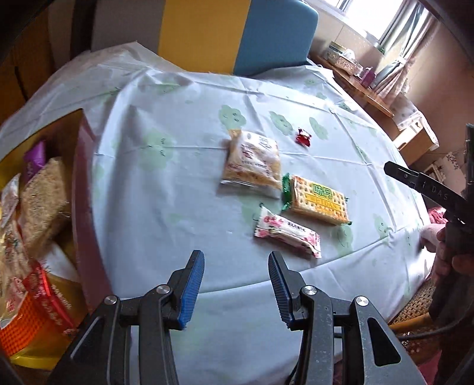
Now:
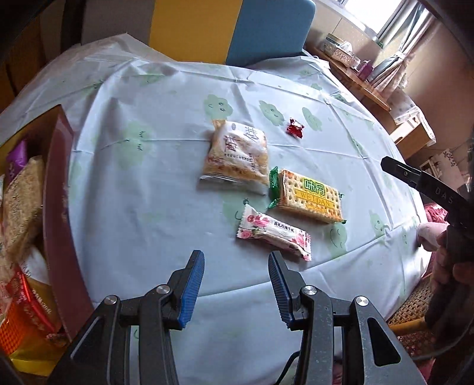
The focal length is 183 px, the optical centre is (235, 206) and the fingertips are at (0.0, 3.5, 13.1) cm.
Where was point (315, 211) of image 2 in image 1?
[324, 213]
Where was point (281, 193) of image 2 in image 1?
[293, 196]
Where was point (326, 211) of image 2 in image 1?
[333, 213]
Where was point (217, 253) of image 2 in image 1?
[236, 250]
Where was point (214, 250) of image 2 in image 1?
[232, 248]
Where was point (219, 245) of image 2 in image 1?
[238, 243]
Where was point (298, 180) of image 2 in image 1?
[308, 185]
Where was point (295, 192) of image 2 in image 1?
[306, 196]
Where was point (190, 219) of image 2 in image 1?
[212, 219]
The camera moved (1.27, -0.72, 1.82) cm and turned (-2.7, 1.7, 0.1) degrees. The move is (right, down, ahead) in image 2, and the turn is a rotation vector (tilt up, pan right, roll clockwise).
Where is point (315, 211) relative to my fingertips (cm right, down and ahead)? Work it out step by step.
Same point in image 1: (324, 213)
Lens distortion: small
Corrected for the turn = (324, 213) rotated by (2.7, -1.7, -0.1) degrees = (317, 204)
Shift in y = 204 − 211 = -7 px, too small to triangulate
Estimated depth ≈ 19.0 cm
Right of the camera ≈ 9.0 cm
Down from the camera ≈ 0.5 cm
From the fingertips = (right, down, depth) − fingertips = (9.0, 0.5, 19.0) − (0.0, 3.5, 13.1) = (9.0, -3.0, 5.9) cm
Would closing now pinch that exact spot? no
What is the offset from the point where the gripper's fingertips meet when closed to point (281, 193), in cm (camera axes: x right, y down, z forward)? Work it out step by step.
Same point in image 1: (293, 196)
Lens distortion: small
Corrected for the turn = (293, 196) rotated by (2.7, -1.7, -0.1) degrees = (287, 187)
Shift in x = 287 − 281 = 6 px, too small to triangulate
Estimated depth ≈ 19.3 cm
Right of the camera ≈ 5.0 cm
Down from the camera ≈ -1.5 cm
From the fingertips = (right, down, depth) − fingertips = (5.0, -1.5, 19.3) − (0.0, 3.5, 13.1) = (5.0, -5.0, 6.2) cm
Would closing now pinch that exact spot? no
